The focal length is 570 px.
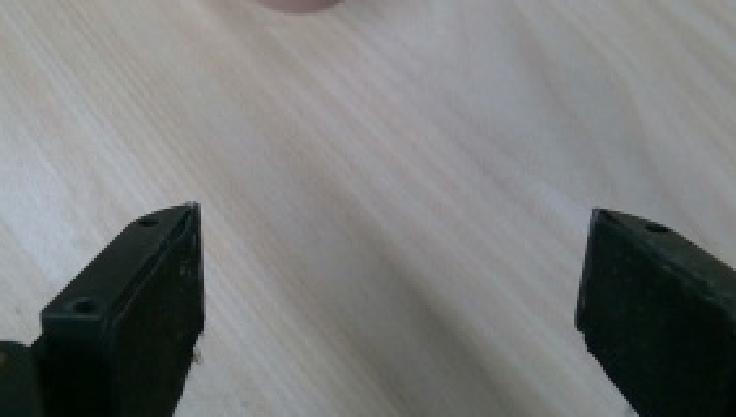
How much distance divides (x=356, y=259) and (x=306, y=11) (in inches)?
2.91

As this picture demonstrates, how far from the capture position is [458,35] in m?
0.17

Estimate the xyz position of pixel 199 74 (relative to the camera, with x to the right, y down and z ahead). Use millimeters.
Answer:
(-49, -39, 163)

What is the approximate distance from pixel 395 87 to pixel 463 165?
0.03m

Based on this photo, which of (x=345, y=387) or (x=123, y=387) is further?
(x=345, y=387)

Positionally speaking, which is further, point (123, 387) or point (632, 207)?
point (632, 207)

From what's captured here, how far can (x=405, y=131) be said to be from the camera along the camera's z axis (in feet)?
0.53

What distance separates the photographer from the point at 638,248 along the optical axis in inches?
3.24

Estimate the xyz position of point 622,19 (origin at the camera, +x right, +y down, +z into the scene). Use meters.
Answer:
(0.073, -0.055, 0.166)

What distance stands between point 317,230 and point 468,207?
0.138 ft

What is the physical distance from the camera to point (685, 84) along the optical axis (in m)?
0.16

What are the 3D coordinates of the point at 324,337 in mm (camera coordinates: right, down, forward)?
(-12, 35, 152)

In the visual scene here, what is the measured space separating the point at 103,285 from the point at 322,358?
0.295ft

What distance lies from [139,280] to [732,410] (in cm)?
7.3

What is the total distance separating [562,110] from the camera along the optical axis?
162 millimetres

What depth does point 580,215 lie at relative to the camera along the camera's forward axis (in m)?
0.16

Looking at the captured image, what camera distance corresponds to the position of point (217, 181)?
0.16m

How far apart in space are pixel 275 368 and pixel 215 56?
9.1 cm

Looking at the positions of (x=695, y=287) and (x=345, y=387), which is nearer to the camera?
(x=695, y=287)

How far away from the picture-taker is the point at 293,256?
15.5 cm

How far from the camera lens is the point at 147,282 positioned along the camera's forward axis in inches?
2.87
